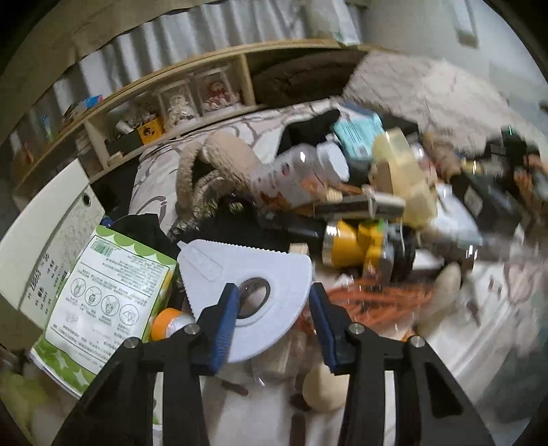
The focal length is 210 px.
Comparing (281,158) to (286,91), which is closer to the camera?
(281,158)

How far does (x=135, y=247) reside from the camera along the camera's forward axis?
0.567 ft

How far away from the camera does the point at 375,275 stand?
157mm

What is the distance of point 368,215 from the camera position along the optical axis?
6.84 inches

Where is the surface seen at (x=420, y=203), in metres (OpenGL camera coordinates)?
(0.162, 0.034, -0.186)

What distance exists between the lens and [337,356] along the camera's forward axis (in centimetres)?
6.4

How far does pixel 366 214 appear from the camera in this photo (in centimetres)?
17.5

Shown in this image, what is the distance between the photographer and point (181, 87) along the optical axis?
0.66 metres

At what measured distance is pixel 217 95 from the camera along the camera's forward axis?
75.1 cm

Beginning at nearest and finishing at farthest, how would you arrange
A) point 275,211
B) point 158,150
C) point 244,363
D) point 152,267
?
point 244,363 → point 152,267 → point 275,211 → point 158,150

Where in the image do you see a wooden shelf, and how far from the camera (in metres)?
[171,89], 0.649 metres

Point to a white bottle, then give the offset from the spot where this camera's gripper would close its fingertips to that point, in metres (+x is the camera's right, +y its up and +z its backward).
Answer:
(295, 175), offset (0.025, 0.098, -0.088)

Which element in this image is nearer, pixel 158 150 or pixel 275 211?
pixel 275 211

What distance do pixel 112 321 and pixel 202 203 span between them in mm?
203

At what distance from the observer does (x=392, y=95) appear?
1.756 feet

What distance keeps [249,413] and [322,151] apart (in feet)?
0.80

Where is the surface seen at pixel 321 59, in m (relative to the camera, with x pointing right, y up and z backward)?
(0.206, 0.726, -0.629)

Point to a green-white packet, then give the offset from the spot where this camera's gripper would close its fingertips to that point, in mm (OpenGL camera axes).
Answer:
(103, 298), offset (-137, -18, 5)

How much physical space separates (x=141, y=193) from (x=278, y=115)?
0.48 metres

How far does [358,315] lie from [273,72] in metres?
0.87
